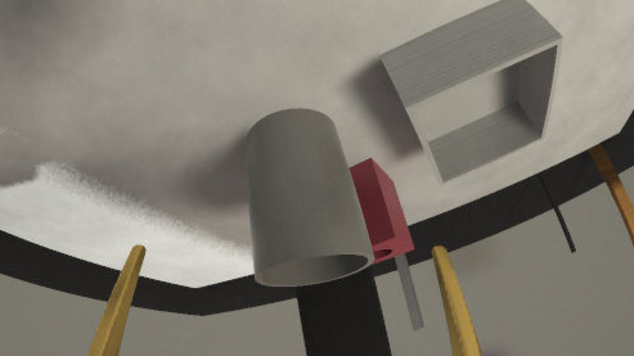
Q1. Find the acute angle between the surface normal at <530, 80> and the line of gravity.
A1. 90 degrees

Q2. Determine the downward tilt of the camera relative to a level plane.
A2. 30 degrees

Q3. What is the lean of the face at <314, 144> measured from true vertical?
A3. 2 degrees

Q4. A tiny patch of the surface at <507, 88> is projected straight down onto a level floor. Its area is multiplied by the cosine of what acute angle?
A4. 0 degrees

